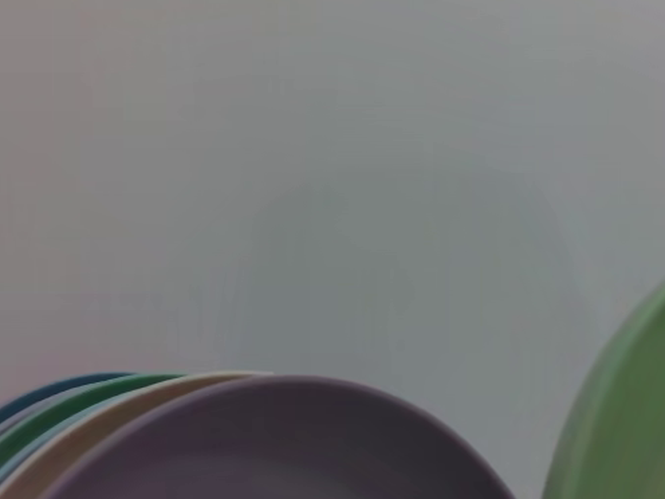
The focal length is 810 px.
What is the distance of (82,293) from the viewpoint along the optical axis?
0.410 metres

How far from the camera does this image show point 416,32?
0.500 metres

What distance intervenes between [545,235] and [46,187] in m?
0.296

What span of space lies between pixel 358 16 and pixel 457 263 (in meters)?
0.158

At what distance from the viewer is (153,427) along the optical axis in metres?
0.221

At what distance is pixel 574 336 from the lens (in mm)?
511

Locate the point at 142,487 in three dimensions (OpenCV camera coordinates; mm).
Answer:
(-53, 67, 230)

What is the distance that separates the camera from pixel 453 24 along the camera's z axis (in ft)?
1.673

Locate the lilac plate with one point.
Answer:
(271,487)

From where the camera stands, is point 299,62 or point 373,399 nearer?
point 373,399

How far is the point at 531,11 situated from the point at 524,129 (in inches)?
3.12

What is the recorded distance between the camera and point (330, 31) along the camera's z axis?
47.8 centimetres

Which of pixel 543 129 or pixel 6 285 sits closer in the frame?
pixel 6 285

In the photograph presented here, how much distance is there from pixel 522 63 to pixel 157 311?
279 mm

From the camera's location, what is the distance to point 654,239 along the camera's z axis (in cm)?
54.3

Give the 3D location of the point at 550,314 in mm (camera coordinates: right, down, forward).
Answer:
(134, 40, 506)

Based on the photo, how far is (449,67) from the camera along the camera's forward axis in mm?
505

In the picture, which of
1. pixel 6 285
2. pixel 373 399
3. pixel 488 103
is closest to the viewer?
pixel 373 399
